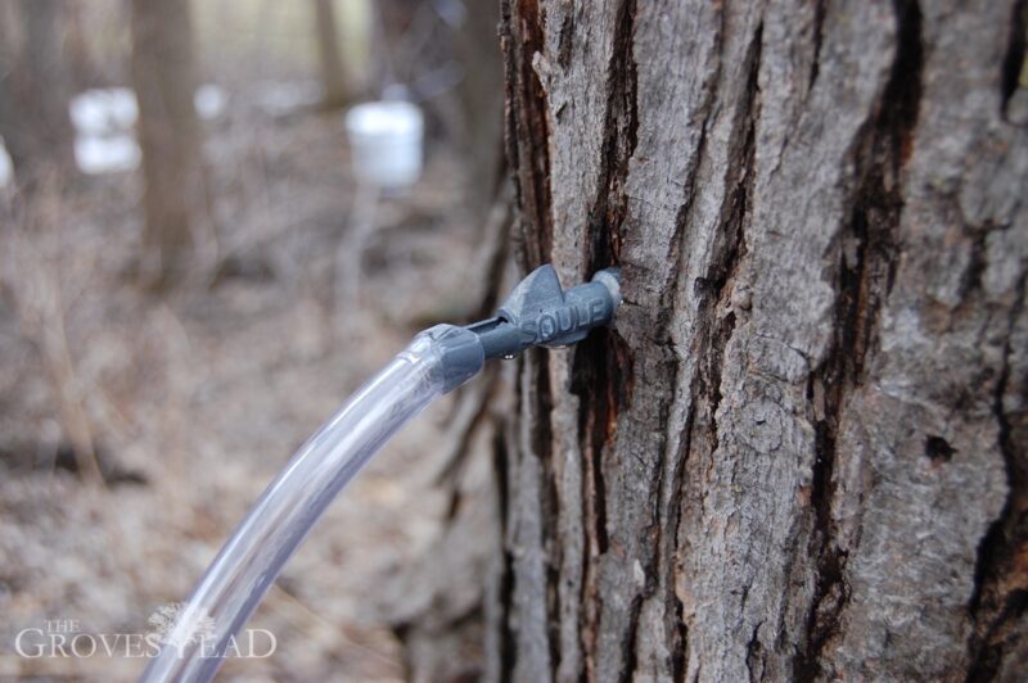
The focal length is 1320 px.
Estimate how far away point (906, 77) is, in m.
0.267
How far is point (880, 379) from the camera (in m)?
0.275
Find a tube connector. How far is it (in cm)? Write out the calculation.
Location: (549, 312)
Endpoints: (478, 338), (620, 286)
Span in pixels = √((620 - 478)² + (338 - 286)²) = 151 px
Real span ≈ 3.3 cm
Distance from the camera = focal length · real span / span in pixels = 1320 · 3.3 / 151 = 28.8 cm
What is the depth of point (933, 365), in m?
0.272
